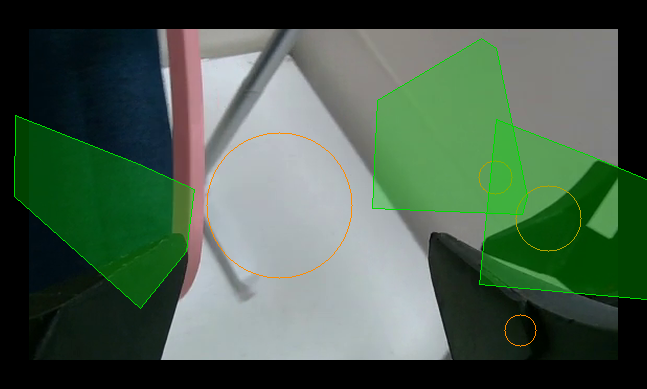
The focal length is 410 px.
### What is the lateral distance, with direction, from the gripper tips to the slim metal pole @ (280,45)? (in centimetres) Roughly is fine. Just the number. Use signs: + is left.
3

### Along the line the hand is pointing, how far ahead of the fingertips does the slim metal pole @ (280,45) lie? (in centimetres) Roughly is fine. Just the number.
27

